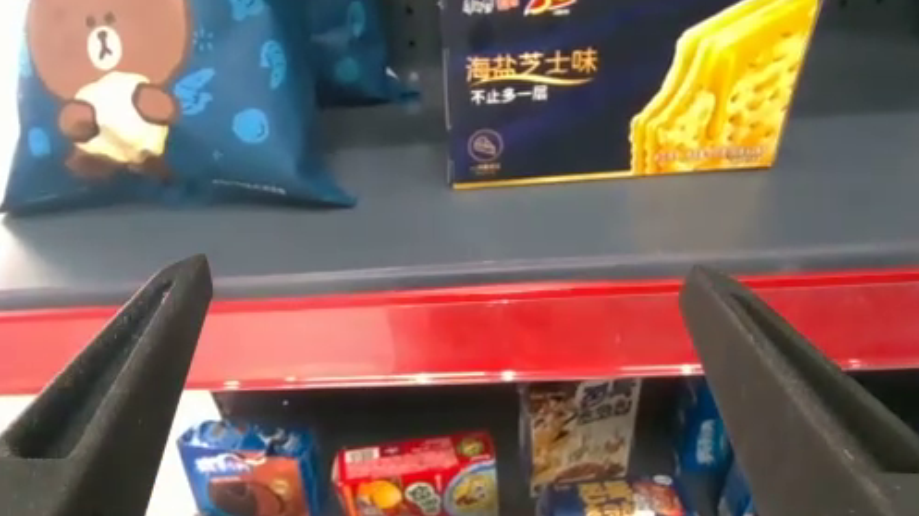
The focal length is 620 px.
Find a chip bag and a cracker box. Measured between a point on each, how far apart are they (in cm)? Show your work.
Chip bag: at (158, 87), depth ≈ 28.0 cm
Cracker box: at (631, 78), depth ≈ 28.3 cm
Offset in the image plane ≈ 21.8 cm
Depth offset = 28.3 − 28.0 = 0.3 cm
Straight-line distance = √(offset in the image plane² + depth offset²) = √(21.8² + 0.3²) = 21.8 cm
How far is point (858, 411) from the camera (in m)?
0.08
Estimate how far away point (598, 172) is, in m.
0.31
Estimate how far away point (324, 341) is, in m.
0.27
